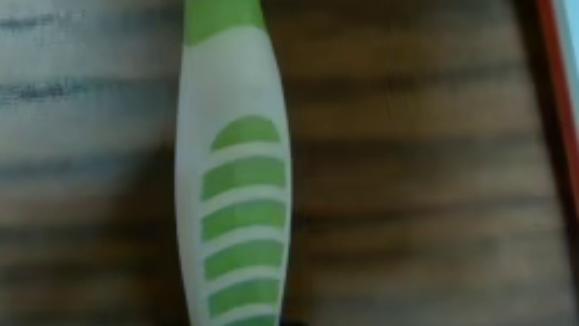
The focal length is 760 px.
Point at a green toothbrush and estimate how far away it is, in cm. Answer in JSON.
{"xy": [231, 108], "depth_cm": 8.3}
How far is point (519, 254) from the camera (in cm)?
9.8
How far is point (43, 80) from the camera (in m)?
0.09
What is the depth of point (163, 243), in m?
0.10
